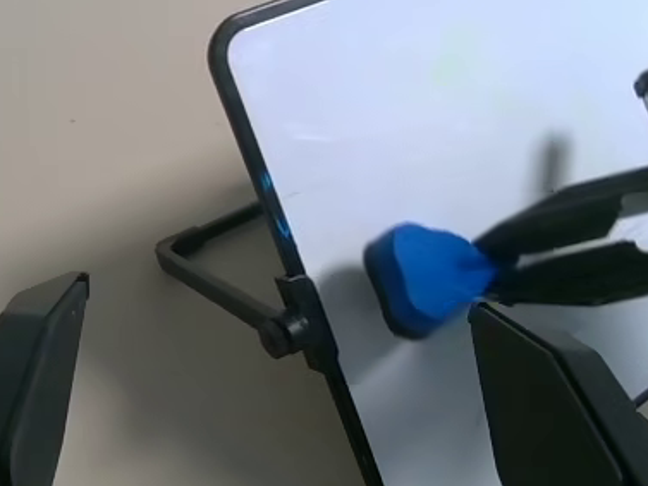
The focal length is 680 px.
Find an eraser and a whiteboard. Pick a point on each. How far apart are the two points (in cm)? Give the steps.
Eraser: pixel (428, 277), depth ≈ 23.1 cm
Whiteboard: pixel (482, 103), depth ≈ 24.4 cm
Offset across the image ≈ 6.7 cm
Depth offset = 24.4 − 23.1 = 1.3 cm
Straight-line distance = √(offset across the image² + depth offset²) = √(6.7² + 1.3²) = 6.8 cm
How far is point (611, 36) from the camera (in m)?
0.27
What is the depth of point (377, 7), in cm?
22.0
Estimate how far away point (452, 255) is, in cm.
23.8
